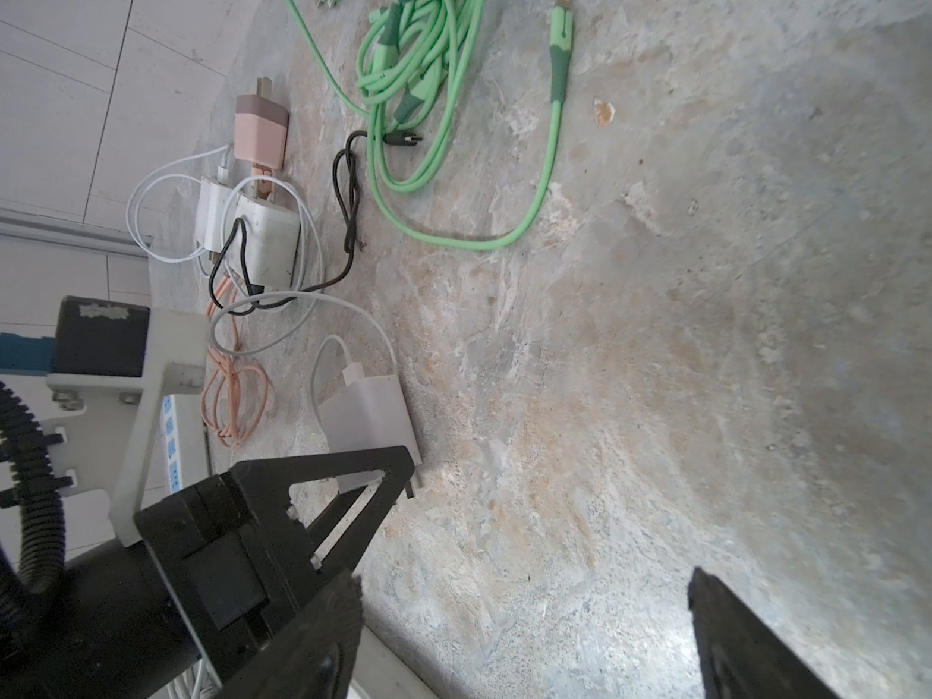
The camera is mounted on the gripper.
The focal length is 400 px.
The real-world distance between the plug at column 370, row 412 and the pink charger at column 260, row 126 is approximately 25.5 centimeters.
Judging from the image, the pink charger at column 260, row 126 is about 6.8 centimeters long.
Of the plug at column 370, row 412 and the pink charger at column 260, row 126, the one in front from the camera's view is the plug.
